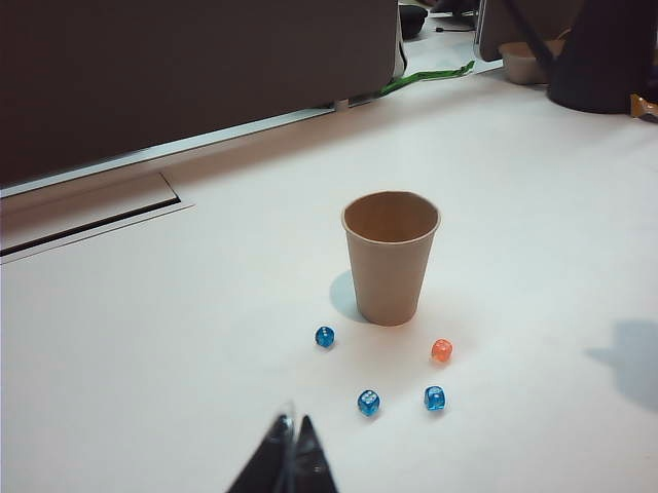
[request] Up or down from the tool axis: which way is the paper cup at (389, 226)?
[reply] down
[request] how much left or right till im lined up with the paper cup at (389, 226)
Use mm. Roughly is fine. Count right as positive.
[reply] 50
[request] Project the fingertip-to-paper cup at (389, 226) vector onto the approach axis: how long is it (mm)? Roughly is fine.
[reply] 289
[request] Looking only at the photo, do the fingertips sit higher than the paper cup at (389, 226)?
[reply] no
